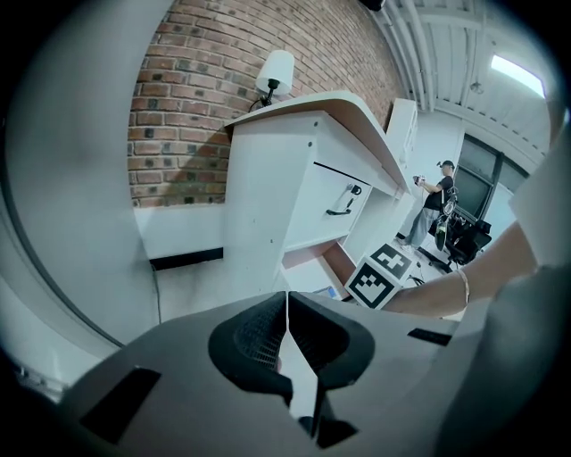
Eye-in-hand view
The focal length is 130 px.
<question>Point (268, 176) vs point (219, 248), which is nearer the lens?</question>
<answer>point (268, 176)</answer>
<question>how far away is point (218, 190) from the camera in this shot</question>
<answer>26.2 in</answer>
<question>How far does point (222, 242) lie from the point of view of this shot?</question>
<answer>30.6 in</answer>
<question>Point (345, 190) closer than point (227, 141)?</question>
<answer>yes</answer>
